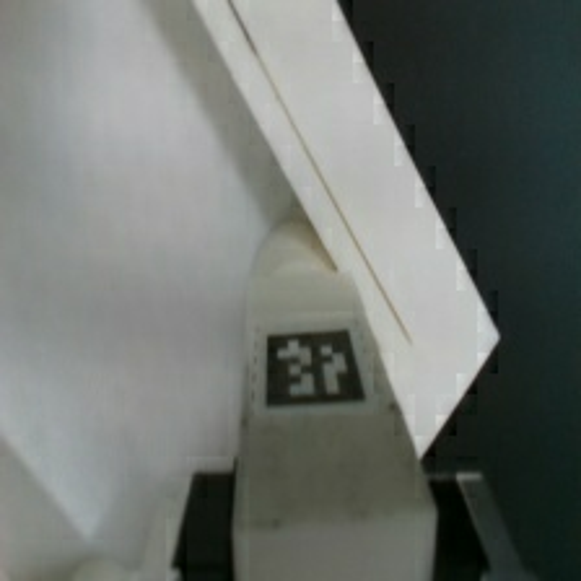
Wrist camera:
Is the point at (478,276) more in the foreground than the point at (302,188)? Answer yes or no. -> No
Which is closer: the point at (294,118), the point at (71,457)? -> The point at (294,118)
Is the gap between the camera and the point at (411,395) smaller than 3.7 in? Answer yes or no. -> No
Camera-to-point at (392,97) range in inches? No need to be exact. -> 6 in
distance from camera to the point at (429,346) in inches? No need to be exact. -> 5 in
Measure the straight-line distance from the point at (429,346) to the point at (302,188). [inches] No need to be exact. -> 2 in
